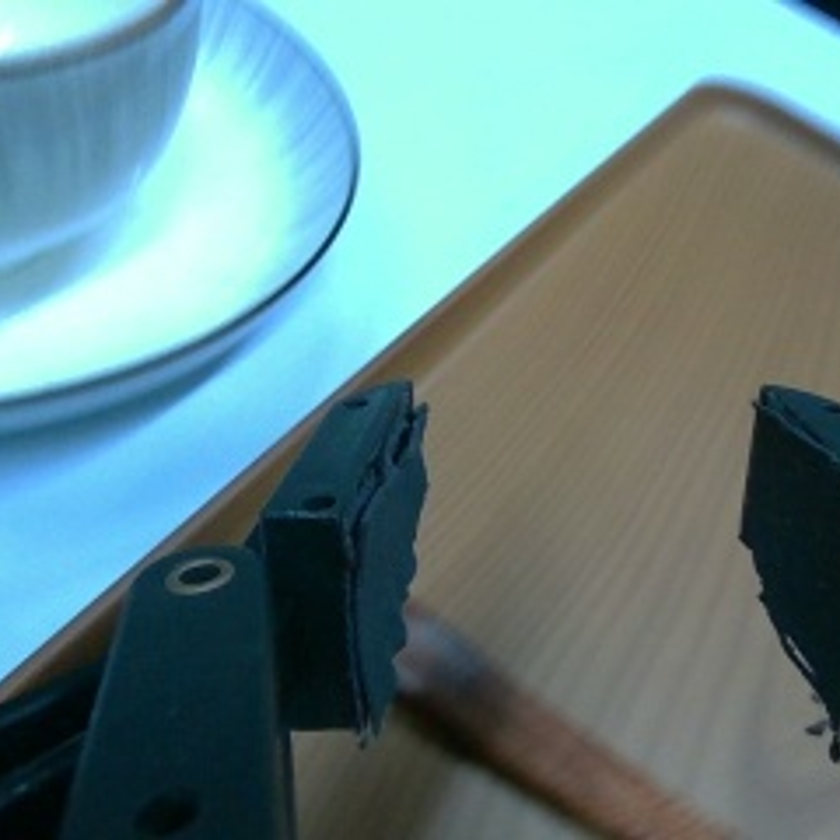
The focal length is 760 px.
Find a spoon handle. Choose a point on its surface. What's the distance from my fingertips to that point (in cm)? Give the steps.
Where the fingertips would meet: pixel (579, 470), depth ≈ 11.4 cm
Spoon handle: pixel (509, 726), depth ≈ 13.8 cm
Ahead = object depth - fingertip depth = 13.8 - 11.4 = 2.4 cm
Right of the fingertips ≈ -1.1 cm
Down from the fingertips ≈ 4.8 cm
Distance = sqrt(ahead^2 + right^2 + down^2) = sqrt(2.4^2 + (-1.1)^2 + 4.8^2) = 5.5 cm
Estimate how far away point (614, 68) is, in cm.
33.4
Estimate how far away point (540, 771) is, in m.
0.135
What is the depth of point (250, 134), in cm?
20.0
